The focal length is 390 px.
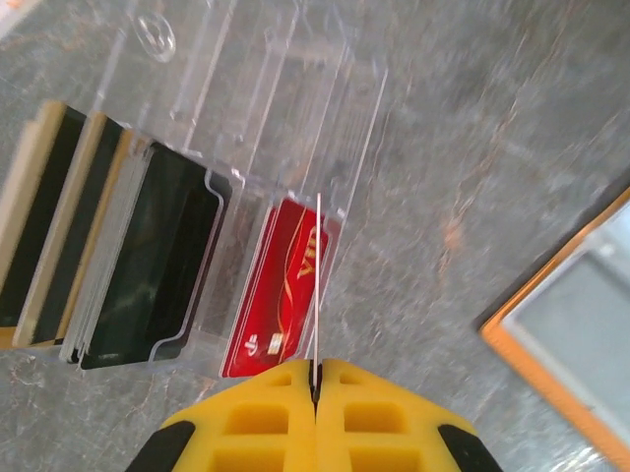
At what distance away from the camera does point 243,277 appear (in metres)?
0.242

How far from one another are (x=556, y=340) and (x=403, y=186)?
4.55 inches

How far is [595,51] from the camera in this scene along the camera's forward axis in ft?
0.728

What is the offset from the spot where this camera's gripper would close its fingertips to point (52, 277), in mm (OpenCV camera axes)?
(-96, -20, 48)

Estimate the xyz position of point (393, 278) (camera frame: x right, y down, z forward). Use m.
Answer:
(0.048, 0.024, 0.226)

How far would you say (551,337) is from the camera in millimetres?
199

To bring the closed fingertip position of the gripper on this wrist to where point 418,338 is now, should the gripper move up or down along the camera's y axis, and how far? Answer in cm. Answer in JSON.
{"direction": "down", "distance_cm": 2.3}

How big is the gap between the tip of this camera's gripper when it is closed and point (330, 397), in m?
0.023

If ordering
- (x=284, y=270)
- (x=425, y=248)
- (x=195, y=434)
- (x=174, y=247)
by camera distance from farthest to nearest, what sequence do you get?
1. (x=425, y=248)
2. (x=284, y=270)
3. (x=174, y=247)
4. (x=195, y=434)

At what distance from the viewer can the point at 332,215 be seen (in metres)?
0.237

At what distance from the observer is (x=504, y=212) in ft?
0.721

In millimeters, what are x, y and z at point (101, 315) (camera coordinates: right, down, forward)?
(-81, 30, 149)

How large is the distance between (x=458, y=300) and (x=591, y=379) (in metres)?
0.073

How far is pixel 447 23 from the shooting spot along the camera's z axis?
9.44 inches

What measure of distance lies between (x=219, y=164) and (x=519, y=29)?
20.3 cm

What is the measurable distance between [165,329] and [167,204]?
0.191 feet

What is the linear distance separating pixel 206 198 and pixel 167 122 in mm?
118

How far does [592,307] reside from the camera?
197mm

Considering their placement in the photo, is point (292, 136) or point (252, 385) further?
point (292, 136)

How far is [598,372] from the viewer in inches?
7.60

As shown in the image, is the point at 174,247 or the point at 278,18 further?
the point at 278,18

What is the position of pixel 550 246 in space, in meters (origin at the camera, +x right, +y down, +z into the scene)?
(0.134, 0.005, 0.213)

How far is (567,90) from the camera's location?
0.728 ft

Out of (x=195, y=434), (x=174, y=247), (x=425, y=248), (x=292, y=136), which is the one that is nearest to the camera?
(x=195, y=434)

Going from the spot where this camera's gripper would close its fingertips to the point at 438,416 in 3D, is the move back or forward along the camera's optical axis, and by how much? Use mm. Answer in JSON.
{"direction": "back", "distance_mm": 29}

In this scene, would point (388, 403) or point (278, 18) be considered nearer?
point (388, 403)

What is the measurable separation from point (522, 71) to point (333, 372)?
228mm
